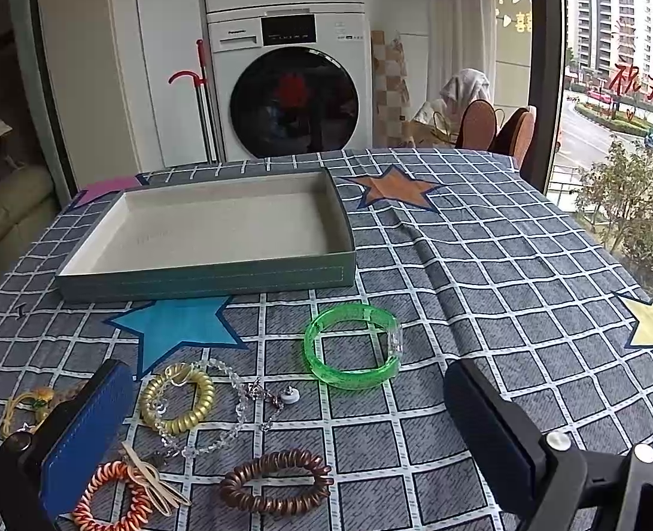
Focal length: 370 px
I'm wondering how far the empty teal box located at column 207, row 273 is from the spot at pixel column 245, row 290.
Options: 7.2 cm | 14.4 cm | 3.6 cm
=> 3.6 cm
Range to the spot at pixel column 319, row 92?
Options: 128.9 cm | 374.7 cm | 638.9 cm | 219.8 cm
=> 128.9 cm
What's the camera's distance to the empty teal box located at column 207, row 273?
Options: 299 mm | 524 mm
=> 299 mm
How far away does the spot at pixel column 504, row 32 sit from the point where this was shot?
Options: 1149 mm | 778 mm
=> 1149 mm
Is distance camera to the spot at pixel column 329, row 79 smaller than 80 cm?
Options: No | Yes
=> No
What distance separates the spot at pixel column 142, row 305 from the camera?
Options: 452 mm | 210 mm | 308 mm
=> 308 mm
